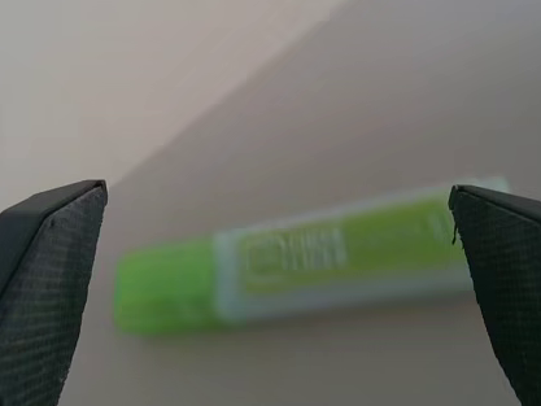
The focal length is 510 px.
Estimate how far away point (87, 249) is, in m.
0.09
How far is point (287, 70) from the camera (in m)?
0.18
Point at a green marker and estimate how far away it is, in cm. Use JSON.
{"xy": [383, 249], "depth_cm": 11.8}
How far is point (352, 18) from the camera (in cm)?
17.8
